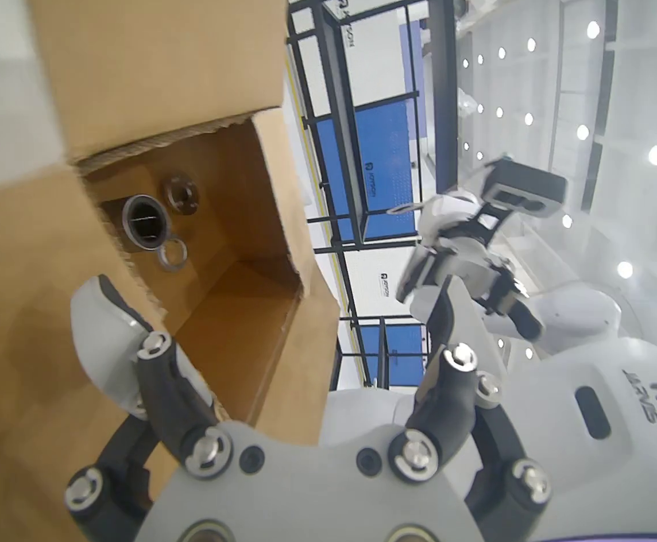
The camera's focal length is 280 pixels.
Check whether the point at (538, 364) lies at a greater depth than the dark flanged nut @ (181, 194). Yes
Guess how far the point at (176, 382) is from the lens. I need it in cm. Around 7 centimetres.
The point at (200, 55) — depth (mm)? It's roughly 161 millimetres from the lens.
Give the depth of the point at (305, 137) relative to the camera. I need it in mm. I'd estimate 2996 millimetres.
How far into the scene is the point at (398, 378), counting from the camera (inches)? Approximately 171 inches.
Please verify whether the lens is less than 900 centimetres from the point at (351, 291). Yes
